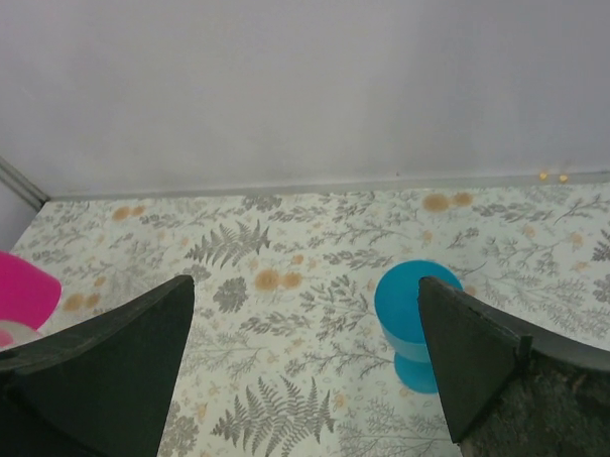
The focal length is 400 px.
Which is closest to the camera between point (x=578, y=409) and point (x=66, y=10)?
Point (x=578, y=409)

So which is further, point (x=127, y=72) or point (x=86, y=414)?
Point (x=127, y=72)

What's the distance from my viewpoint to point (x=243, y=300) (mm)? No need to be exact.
605 millimetres

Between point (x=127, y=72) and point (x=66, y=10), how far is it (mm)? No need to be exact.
104 millimetres

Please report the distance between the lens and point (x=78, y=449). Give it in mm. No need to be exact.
75 millimetres

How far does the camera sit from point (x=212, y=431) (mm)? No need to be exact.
494 millimetres

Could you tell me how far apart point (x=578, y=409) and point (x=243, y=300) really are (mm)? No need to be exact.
567 millimetres

